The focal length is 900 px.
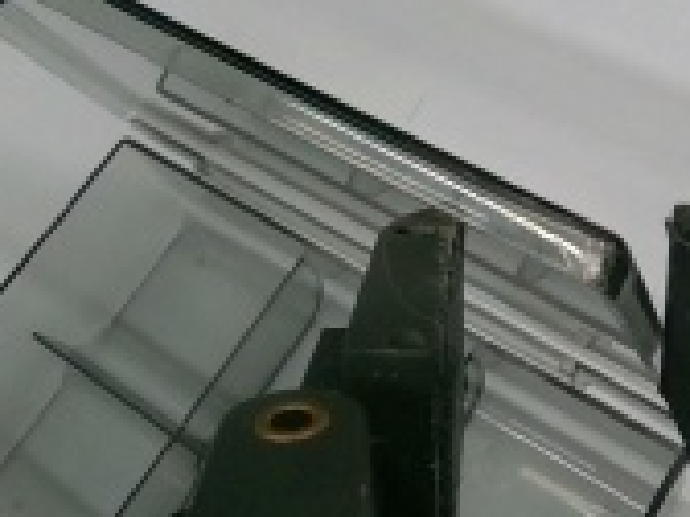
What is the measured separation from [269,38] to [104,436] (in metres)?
0.149

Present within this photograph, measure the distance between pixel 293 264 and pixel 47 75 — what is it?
0.143m

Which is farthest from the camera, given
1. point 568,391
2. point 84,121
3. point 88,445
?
point 84,121

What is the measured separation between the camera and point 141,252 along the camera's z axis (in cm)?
29.8

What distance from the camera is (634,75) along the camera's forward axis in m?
0.277

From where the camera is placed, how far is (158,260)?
306mm

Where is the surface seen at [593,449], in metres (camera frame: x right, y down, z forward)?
(0.067, 0.051, 0.232)

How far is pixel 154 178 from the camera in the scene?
288 millimetres

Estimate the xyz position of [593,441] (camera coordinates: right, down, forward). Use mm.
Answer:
(67, 49, 233)

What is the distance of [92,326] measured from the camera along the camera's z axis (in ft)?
0.972

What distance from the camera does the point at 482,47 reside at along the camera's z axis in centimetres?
30.2

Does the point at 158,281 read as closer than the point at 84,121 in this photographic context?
Yes

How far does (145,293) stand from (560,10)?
16.6 cm

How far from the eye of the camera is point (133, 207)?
286mm

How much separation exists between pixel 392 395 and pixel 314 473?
0.038 feet

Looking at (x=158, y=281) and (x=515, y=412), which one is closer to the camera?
(x=515, y=412)

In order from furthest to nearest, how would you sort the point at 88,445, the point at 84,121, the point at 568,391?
the point at 84,121
the point at 88,445
the point at 568,391

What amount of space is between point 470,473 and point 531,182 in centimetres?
9.1

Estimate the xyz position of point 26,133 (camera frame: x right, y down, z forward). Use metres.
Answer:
(-0.114, -0.046, 0.355)

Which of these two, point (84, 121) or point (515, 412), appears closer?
point (515, 412)

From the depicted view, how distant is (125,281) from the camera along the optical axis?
0.297 meters

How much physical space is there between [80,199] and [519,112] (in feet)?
0.439

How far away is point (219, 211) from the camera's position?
30.7cm
